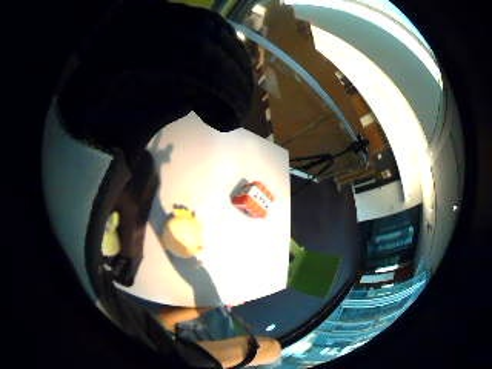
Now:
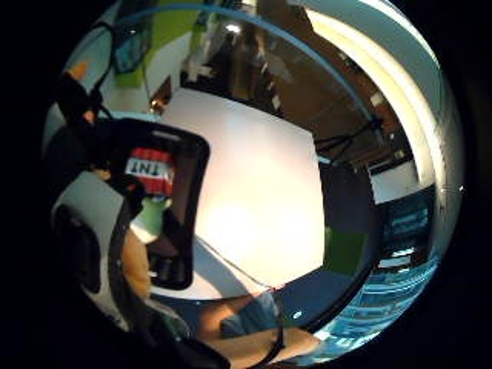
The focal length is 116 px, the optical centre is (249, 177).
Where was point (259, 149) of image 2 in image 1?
[228, 165]
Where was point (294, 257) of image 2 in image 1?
[255, 276]
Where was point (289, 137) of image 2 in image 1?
[265, 154]
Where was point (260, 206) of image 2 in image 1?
[221, 223]
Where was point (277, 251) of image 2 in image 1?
[236, 268]
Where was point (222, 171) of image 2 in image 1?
[186, 184]
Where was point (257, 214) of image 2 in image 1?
[217, 230]
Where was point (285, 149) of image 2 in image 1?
[257, 166]
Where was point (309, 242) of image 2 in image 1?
[274, 261]
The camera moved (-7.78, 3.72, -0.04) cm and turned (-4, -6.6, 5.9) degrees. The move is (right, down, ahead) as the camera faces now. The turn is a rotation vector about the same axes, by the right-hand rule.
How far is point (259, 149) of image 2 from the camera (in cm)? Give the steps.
Same point in image 1: (228, 165)
Lens distortion: small
Corrected for the turn = (228, 165) rotated by (4, 6.6, -5.9) degrees = (240, 159)
Shift in x = 240 - 259 = -19 px
Pixels from centre = 240 - 249 = -9 px
Depth = (focal length * move right - pixels from centre * move ahead) / shift = (116 * (-7.78) - (-9) * (-0.04)) / (-19) = (-902.48 - 0.36) / (-19) = -902.84 / (-19) = 47.5 cm
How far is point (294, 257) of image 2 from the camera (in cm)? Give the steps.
Same point in image 1: (255, 276)
Lens distortion: too large to triangulate
Depth ≈ 40.5 cm
